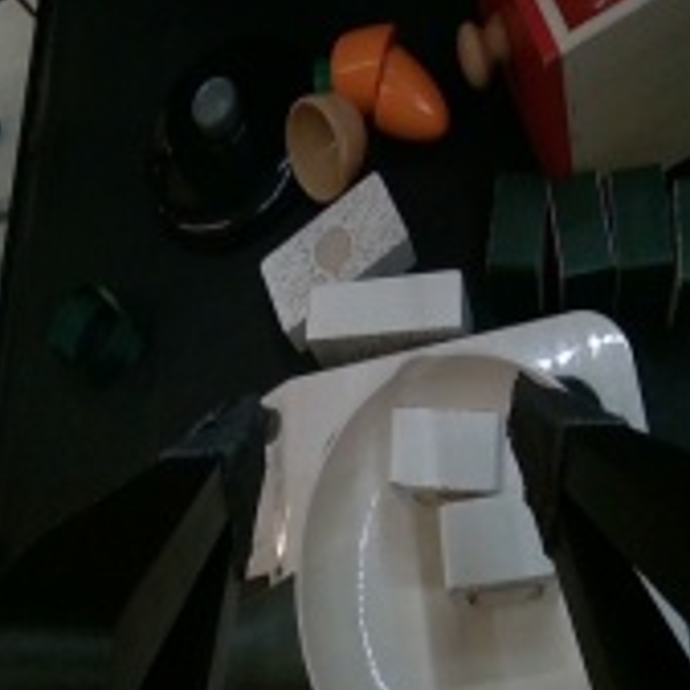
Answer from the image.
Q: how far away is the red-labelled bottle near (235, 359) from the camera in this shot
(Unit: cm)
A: I can't spot any red-labelled bottle.
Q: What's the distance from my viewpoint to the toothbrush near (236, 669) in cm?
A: This image doesn't seem to have a toothbrush in it.
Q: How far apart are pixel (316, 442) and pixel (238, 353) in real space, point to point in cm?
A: 8.8 cm
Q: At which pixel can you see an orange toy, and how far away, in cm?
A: (385, 79), 38.9 cm
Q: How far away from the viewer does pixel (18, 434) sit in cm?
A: 43.2 cm
